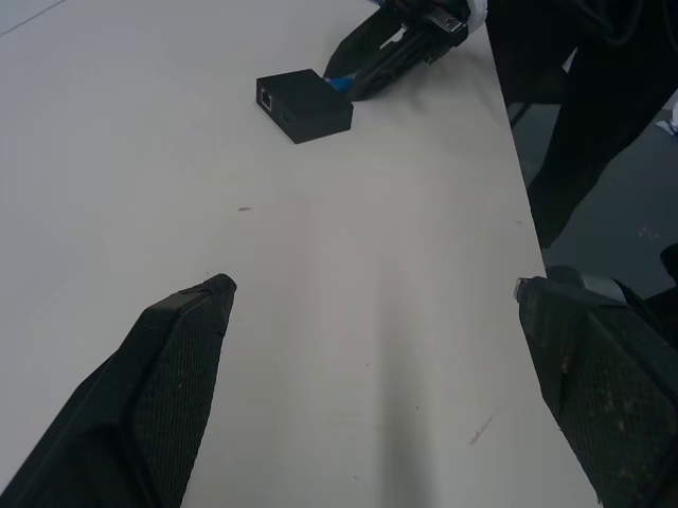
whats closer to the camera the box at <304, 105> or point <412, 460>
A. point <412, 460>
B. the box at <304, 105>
A
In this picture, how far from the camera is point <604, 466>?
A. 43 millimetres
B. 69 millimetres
B
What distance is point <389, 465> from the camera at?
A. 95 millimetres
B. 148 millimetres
B
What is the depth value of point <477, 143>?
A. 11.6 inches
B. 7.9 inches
A
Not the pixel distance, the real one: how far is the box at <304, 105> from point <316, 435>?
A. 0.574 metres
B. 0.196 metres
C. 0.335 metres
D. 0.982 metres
B
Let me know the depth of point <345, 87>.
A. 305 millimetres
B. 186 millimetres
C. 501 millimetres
A
